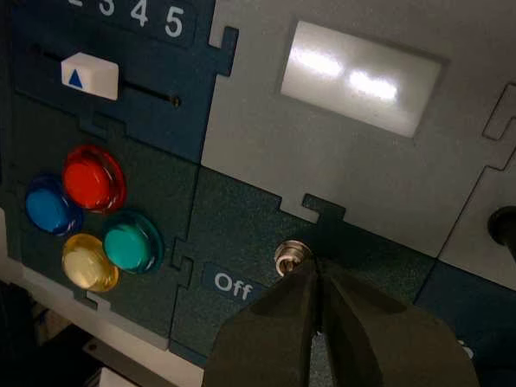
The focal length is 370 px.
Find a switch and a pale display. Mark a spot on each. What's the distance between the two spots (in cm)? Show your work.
Switch: at (291, 254), depth ≈ 14.7 cm
Pale display: at (359, 76), depth ≈ 12.1 cm
Gap across the image ≈ 6.6 cm
Depth gap = 14.7 − 12.1 = 2.6 cm
Distance = √(gap across the image² + depth gap²) = √(6.6² + 2.6²) = 7.1 cm
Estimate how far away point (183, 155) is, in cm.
15.2
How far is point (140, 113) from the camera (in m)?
0.15
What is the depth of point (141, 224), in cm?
16.8
